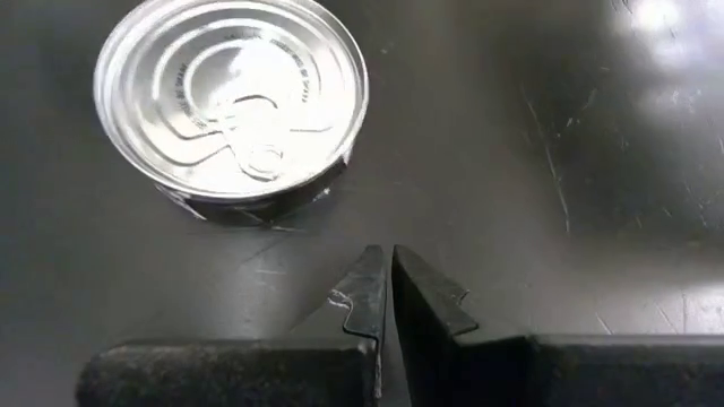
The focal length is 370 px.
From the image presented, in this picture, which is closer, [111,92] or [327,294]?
[111,92]

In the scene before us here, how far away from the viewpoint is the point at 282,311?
131 millimetres

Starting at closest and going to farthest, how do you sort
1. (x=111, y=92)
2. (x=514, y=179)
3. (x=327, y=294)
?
(x=111, y=92), (x=327, y=294), (x=514, y=179)

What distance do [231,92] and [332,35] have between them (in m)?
0.039

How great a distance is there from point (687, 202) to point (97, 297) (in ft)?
0.821

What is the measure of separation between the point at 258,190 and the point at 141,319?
0.205ft

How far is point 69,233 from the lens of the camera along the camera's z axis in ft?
0.425

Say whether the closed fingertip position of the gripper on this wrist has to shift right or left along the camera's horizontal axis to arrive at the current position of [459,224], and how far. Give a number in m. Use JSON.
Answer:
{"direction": "right", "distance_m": 0.031}

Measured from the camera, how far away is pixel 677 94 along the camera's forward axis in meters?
0.195

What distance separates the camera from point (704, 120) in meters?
0.192

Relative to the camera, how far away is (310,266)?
5.42 inches

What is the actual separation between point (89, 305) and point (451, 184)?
141 millimetres

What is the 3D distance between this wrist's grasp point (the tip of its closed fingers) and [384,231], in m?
0.038

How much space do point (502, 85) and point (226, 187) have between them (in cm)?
14.1

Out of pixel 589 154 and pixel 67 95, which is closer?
pixel 67 95

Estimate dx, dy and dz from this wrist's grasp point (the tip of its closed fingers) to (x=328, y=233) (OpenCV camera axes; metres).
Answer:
(-0.022, -0.006, 0.034)

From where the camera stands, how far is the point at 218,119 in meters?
0.117

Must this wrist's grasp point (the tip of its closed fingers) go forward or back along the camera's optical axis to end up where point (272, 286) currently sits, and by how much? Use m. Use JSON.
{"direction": "forward", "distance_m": 0.024}

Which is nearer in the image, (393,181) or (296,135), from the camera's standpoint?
(296,135)

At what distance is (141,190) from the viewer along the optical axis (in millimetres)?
138

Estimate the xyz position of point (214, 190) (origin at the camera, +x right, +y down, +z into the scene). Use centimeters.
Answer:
(-4.3, -0.3, 11.0)

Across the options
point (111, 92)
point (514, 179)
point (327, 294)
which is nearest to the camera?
point (111, 92)

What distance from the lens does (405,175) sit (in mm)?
156

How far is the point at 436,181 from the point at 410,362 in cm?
8.7

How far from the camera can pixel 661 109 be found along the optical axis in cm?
19.0

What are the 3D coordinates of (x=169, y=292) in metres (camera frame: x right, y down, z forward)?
(-0.066, 0.032, 0.128)

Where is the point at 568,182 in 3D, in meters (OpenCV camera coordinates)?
(0.095, -0.009, 0.167)
